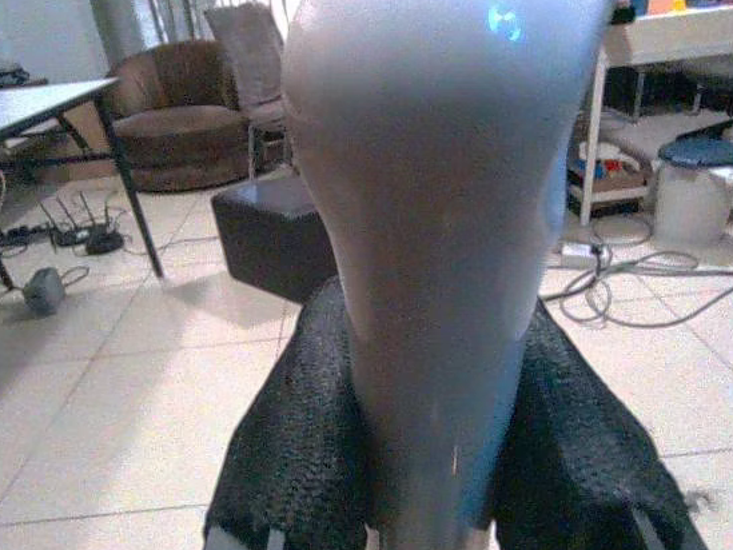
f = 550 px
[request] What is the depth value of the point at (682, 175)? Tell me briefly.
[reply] About 59.3 inches.
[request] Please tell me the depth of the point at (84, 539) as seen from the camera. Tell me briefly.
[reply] Roughly 37.9 inches from the viewpoint.
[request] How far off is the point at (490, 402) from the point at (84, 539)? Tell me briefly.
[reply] approx 44.6 inches
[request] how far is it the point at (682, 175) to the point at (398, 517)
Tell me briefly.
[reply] Roughly 67.5 inches in a straight line.
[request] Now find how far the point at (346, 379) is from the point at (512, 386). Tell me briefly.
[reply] 0.8 inches or so.
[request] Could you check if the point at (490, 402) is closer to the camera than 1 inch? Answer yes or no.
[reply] no
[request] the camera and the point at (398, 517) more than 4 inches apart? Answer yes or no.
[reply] no
